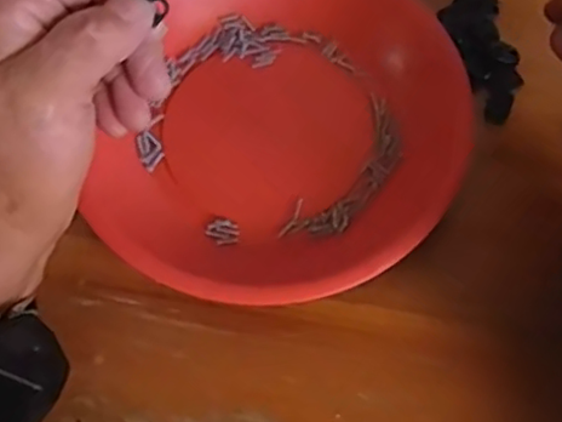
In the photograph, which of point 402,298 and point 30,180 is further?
point 402,298

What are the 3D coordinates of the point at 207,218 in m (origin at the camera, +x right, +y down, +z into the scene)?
(-0.036, 0.004, 0.359)

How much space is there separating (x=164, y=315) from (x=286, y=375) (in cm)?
6.4

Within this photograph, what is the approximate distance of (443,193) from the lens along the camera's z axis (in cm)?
33.0

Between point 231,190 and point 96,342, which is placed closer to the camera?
point 96,342

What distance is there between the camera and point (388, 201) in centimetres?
34.7

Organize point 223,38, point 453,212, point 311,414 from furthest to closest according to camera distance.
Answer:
point 223,38
point 453,212
point 311,414

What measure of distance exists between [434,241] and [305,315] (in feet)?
0.24

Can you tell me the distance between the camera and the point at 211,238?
34.9cm

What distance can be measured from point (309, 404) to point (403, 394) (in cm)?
4.2

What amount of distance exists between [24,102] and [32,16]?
3.5 cm

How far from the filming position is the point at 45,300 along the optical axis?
1.120 ft

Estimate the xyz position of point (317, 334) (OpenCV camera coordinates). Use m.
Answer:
(0.017, 0.056, 0.333)

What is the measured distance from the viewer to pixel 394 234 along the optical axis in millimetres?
326

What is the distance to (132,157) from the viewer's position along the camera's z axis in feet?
1.20

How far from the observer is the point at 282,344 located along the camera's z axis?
0.33 m

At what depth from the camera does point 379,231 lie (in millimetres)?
333

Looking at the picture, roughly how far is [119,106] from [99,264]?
84 mm

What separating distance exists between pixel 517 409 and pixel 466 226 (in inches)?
3.49

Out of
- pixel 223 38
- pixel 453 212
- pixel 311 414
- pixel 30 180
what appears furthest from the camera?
pixel 223 38

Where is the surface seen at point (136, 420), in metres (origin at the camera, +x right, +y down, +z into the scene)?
(-0.064, 0.092, 0.322)

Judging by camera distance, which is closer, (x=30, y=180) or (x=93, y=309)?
(x=30, y=180)

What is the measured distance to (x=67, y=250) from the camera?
13.48 inches
